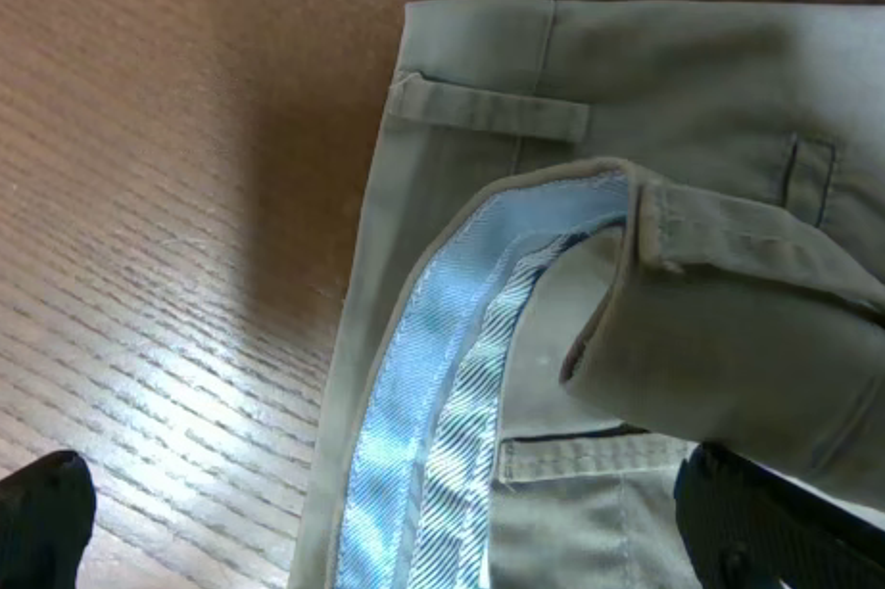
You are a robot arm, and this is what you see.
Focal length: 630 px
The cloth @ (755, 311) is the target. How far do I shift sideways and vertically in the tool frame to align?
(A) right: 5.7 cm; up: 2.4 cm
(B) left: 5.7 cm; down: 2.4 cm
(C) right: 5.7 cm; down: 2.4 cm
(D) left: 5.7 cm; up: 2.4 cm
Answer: A
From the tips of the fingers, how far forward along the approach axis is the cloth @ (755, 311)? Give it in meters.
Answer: 0.011 m
